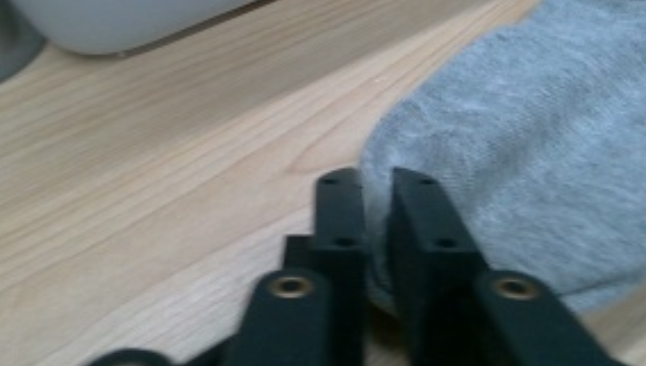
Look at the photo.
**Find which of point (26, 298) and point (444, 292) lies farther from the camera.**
I'd go with point (26, 298).

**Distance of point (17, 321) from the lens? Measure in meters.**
Around 0.114 m.

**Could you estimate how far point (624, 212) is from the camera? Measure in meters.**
The depth is 0.101 m.

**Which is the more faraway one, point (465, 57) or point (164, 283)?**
Looks like point (465, 57).

